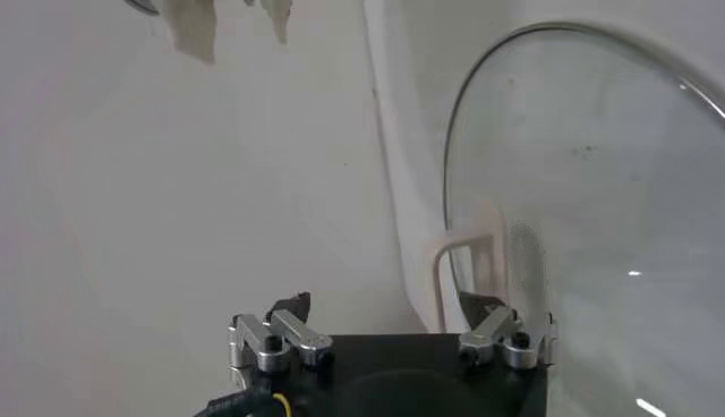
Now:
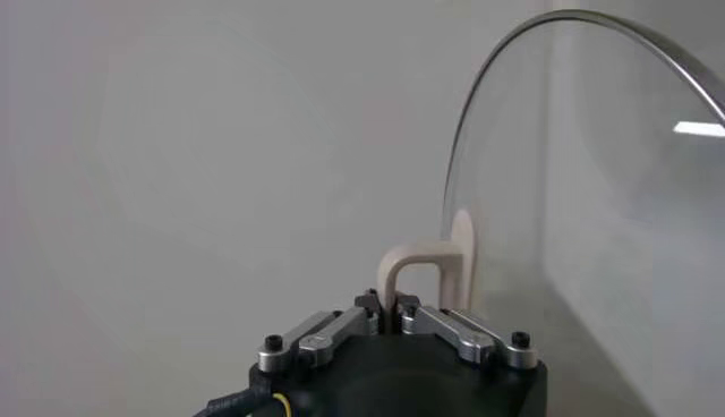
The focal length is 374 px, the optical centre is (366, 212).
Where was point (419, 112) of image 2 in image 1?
[265, 157]
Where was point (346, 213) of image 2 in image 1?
[204, 268]
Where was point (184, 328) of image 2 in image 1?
out of view
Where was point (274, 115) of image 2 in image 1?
[106, 172]
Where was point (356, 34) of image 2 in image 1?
[187, 85]
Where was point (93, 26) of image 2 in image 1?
out of view
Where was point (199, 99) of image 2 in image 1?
[7, 162]
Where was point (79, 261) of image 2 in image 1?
out of view
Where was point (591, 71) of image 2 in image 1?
[401, 111]
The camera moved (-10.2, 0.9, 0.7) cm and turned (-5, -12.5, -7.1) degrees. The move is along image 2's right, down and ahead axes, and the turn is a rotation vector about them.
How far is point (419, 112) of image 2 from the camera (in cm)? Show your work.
In image 1: (265, 157)
Lens distortion: small
Corrected for the turn = (265, 157) rotated by (5, 12.5, 7.1) degrees = (357, 118)
Parallax in x = 357 − 419 = -62 px
Pixels from centre = 357 − 366 = -9 px
Depth = (focal length × move right − pixels from centre × move ahead) ÷ parallax = (374 × (-10.2) − (-9) × 0.7) ÷ (-62) = (-3814.8 − (-6.3)) ÷ (-62) = -3808.5 ÷ (-62) = 61.4 cm
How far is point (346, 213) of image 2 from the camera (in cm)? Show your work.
In image 1: (204, 268)
Lens distortion: small
Corrected for the turn = (204, 268) rotated by (5, 12.5, 7.1) degrees = (291, 218)
Parallax in x = 291 − 346 = -55 px
Pixels from centre = 291 − 366 = -75 px
Depth = (focal length × move right − pixels from centre × move ahead) ÷ parallax = (374 × (-10.2) − (-75) × 0.7) ÷ (-55) = (-3814.8 − (-52.5)) ÷ (-55) = -3762.3 ÷ (-55) = 68.4 cm
